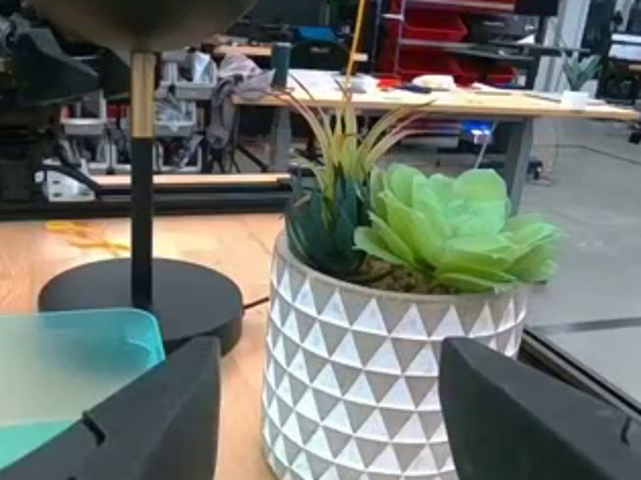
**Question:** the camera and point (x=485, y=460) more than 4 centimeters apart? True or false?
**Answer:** true

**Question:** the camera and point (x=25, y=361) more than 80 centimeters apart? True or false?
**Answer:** false

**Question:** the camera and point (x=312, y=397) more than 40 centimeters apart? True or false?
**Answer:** false

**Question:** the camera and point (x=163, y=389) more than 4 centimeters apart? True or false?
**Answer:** true

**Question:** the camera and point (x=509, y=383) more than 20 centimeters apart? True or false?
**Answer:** false

